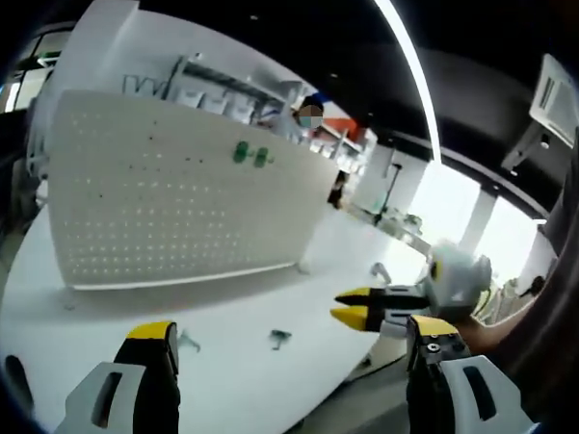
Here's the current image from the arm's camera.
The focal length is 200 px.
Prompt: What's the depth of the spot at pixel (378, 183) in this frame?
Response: About 485 centimetres

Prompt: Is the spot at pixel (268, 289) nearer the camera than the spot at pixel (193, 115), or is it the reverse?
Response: The spot at pixel (193, 115)

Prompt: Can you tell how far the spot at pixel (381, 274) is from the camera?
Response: About 83 centimetres

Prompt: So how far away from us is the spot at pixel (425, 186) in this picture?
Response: About 433 centimetres

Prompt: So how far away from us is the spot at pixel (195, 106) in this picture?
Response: About 177 centimetres

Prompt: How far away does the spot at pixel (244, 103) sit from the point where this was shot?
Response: About 263 centimetres

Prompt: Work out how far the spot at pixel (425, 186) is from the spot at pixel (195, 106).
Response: About 512 centimetres

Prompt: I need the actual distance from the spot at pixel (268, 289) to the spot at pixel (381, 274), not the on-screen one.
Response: About 57 centimetres

